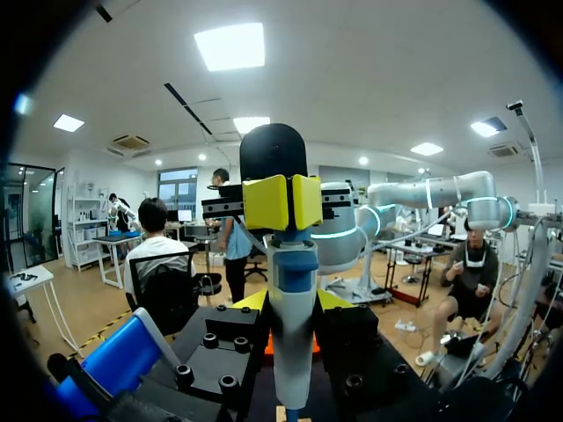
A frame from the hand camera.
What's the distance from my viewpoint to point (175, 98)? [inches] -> About 66.8 inches
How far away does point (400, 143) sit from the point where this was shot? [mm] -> About 3305 millimeters
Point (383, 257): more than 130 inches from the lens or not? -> Yes
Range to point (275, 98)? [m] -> About 2.117 meters
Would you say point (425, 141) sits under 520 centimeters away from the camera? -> Yes
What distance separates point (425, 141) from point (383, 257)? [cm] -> About 303.7 centimeters
